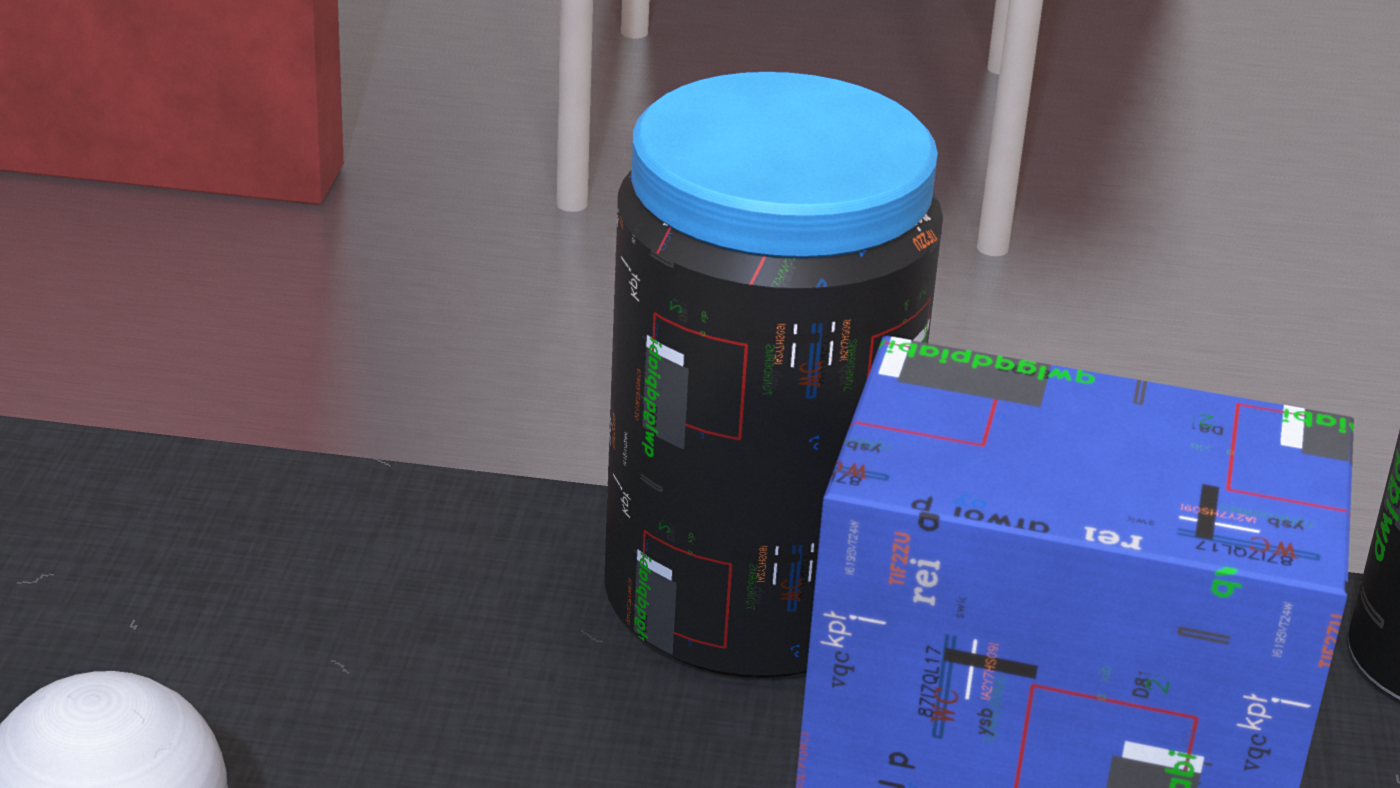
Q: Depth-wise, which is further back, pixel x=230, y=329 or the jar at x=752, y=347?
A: Pixel x=230, y=329
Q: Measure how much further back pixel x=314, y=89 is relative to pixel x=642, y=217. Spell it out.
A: One hundred forty-seven centimetres
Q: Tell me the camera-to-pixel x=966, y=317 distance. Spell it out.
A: Two hundred one centimetres
